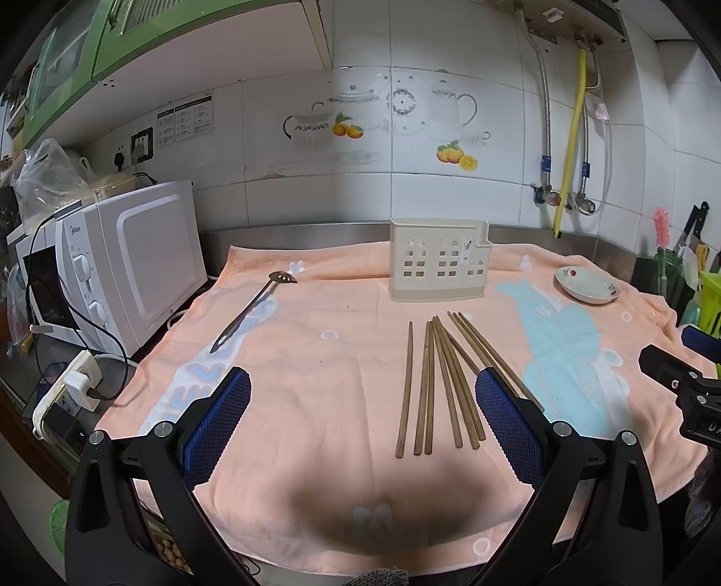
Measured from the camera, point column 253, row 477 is 0.20 m away.
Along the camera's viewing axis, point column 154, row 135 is 0.47 m out.
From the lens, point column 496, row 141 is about 0.52 m away.
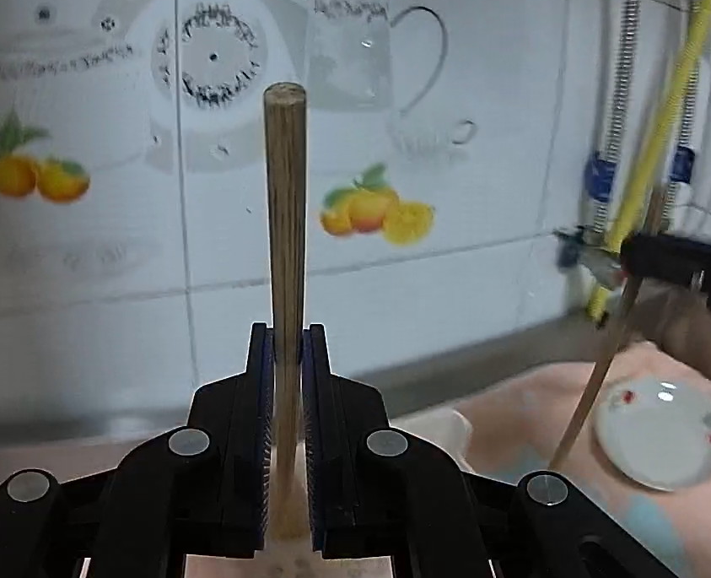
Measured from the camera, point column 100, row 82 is 0.26 m away.
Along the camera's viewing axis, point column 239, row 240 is 0.36 m out.
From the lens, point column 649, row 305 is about 0.63 m away.
